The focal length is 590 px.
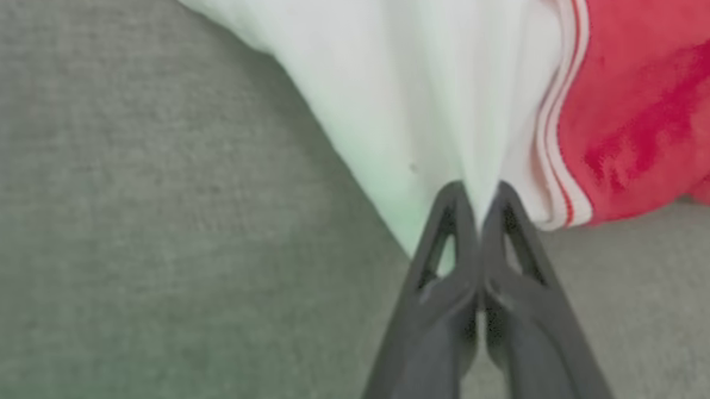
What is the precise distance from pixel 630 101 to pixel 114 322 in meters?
0.130

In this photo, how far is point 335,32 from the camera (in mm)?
122

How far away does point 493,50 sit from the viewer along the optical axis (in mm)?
118

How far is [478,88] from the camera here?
0.376 feet

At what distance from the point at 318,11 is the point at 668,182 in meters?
0.102

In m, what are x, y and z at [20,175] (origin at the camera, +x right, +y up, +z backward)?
(-0.062, 0.005, -0.126)

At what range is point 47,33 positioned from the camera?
0.134 metres

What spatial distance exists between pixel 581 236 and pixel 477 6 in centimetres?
7.2

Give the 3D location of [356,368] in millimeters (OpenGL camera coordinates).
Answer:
(1, -35, -131)

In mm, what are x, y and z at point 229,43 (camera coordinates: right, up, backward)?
(-29, 37, -142)

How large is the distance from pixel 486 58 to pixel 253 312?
70 mm

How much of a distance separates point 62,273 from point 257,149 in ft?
0.138

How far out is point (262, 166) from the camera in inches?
5.36

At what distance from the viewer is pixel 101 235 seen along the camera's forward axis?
12.6cm

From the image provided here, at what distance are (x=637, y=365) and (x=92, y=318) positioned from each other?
0.126 meters

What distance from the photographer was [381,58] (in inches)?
4.70

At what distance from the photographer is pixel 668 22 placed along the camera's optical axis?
159 millimetres

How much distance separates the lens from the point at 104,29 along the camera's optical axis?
0.137m
